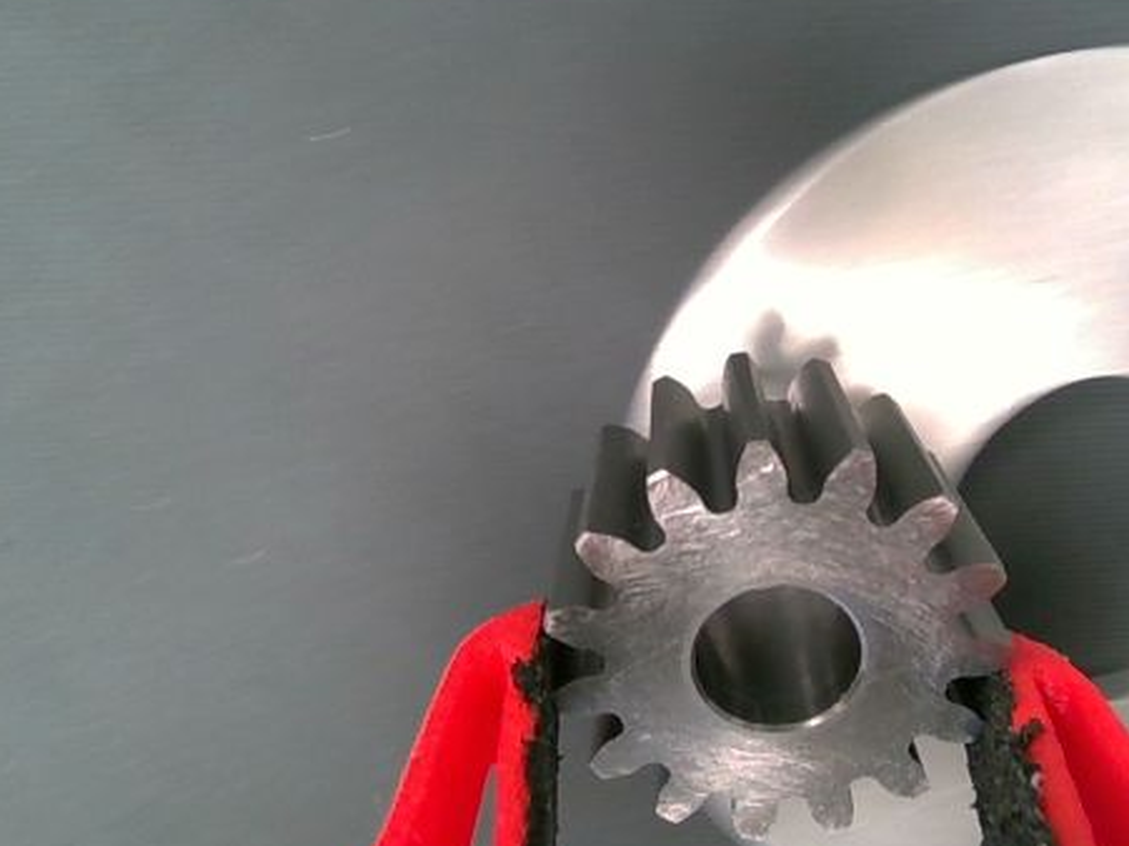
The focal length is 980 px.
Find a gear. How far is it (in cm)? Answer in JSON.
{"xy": [792, 566], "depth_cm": 8.4}
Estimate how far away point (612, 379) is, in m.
0.134
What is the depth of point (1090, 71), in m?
0.114
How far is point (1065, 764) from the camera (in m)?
0.078
